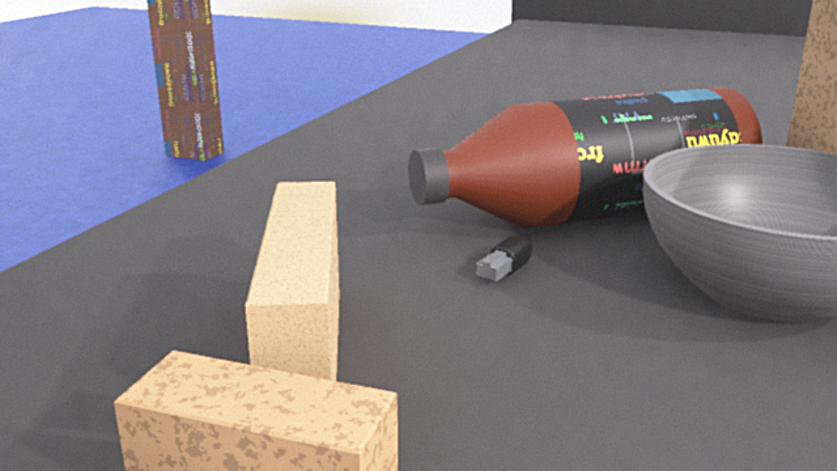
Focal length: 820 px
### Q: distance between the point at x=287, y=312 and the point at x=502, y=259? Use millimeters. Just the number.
164

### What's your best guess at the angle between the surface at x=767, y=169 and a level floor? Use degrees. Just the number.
77

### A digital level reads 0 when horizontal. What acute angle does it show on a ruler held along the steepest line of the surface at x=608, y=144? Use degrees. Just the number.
59

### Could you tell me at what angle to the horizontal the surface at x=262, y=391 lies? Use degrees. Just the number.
0

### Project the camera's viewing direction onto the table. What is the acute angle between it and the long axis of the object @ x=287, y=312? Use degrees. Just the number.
4

